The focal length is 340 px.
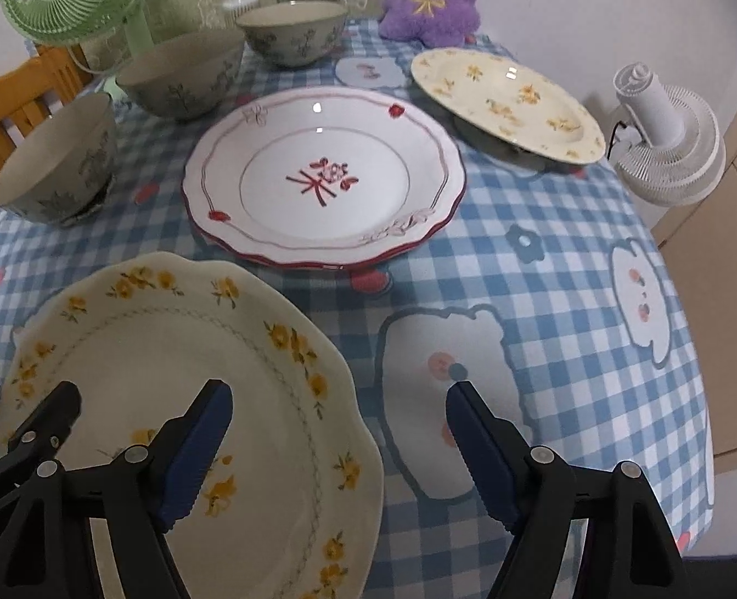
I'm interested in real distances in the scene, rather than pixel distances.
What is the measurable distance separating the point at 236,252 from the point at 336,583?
0.154 metres

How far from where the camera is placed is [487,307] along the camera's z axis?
188 millimetres

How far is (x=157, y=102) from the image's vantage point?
0.205 m

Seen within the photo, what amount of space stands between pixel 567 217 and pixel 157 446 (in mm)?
286

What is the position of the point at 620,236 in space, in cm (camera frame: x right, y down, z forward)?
(22.0, -5.3, 22.9)

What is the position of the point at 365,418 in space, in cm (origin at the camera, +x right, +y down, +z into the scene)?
(-0.1, 5.7, 15.6)

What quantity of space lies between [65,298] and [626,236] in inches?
16.23

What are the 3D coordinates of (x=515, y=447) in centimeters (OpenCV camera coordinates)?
(4.0, 3.9, 7.8)

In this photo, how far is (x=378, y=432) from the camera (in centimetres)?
15.3

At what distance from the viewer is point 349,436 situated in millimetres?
122

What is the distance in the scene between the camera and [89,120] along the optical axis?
0.589ft

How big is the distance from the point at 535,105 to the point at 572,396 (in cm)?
30.9

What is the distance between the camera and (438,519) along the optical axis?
0.135m

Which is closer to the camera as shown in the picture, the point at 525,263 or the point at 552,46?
the point at 525,263

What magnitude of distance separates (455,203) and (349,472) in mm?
145

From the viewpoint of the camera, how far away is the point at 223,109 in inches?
10.61

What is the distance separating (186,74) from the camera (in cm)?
19.1

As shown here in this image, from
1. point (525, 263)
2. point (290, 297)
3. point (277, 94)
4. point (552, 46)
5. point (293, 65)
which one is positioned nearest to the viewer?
point (290, 297)

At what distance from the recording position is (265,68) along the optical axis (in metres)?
0.314

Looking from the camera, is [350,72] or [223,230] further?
[350,72]

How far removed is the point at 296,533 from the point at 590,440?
0.548 feet

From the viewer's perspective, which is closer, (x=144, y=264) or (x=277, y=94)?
(x=144, y=264)

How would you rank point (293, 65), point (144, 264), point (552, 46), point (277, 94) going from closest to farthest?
1. point (144, 264)
2. point (277, 94)
3. point (293, 65)
4. point (552, 46)
